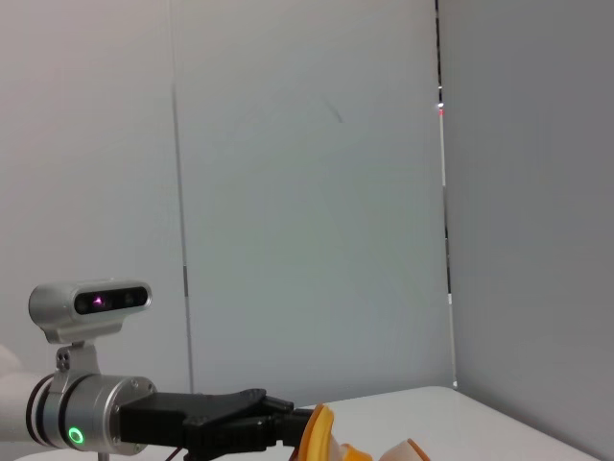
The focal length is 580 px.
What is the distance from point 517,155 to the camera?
0.796 meters

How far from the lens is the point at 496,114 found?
2.731 ft

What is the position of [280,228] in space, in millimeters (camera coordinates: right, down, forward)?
(-50, -6, 884)

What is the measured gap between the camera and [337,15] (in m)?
0.900

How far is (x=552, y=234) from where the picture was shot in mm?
743

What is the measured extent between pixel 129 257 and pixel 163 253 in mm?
46

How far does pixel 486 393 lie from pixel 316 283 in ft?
1.007

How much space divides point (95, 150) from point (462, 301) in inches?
23.59

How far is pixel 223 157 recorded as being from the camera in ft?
2.800

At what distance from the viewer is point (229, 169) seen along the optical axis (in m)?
0.857

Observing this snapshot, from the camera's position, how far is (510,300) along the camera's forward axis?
82.7 centimetres

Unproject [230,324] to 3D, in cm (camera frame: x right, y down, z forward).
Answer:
(-12.3, 13.7, 86.5)

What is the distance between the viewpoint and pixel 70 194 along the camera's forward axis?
0.789m

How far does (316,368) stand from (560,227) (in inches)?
16.29

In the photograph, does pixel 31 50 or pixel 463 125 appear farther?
pixel 463 125

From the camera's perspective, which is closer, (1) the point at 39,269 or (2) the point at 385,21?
(1) the point at 39,269

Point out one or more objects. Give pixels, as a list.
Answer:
- orange-yellow strap handle (321,433)

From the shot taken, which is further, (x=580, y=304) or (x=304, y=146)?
(x=304, y=146)
